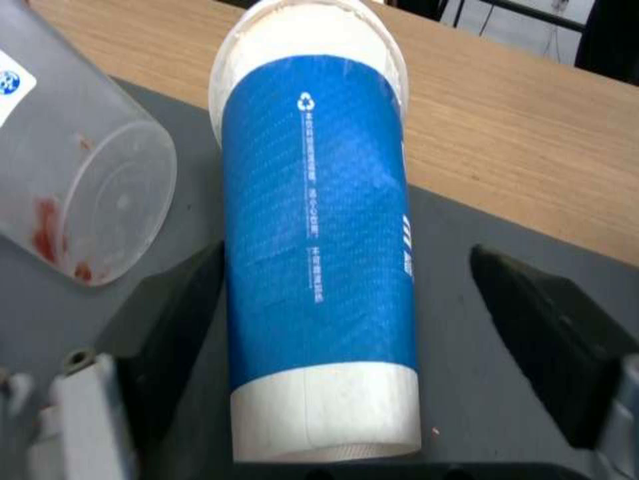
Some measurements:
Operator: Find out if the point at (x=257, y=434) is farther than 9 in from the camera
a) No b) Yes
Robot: a
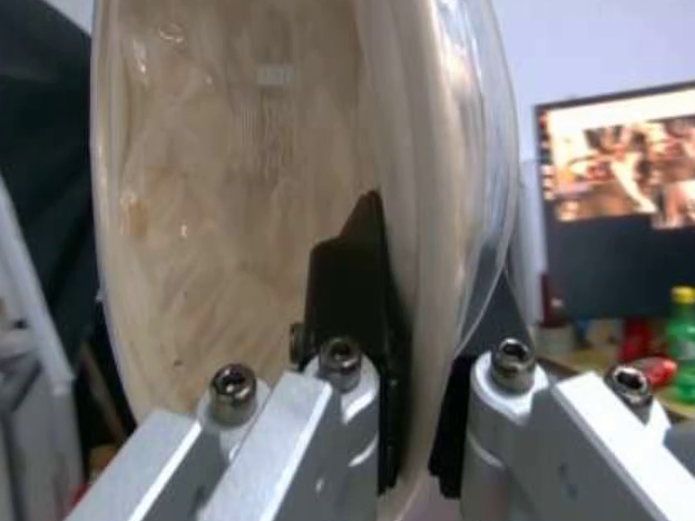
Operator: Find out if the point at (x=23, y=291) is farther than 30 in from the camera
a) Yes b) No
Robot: a
